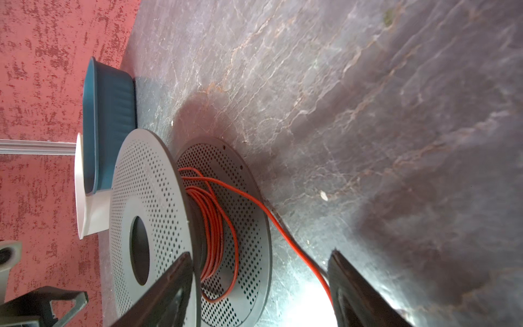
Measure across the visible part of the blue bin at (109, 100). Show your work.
Physical span ≈ 21.3 cm
Opposite edges: (109, 65), (110, 188)
Span in the image = √((110 - 109)² + (188 - 65)²) = 123 px
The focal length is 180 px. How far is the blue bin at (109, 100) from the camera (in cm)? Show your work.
Depth = focal length · physical span / span in the image = 180 · 21.3 / 123 = 31.2 cm
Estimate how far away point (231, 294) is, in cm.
17.7
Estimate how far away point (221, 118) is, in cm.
19.1
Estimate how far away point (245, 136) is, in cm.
16.7
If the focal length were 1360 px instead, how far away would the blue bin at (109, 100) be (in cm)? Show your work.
Depth = focal length · physical span / span in the image = 1360 · 21.3 / 123 = 235.5 cm
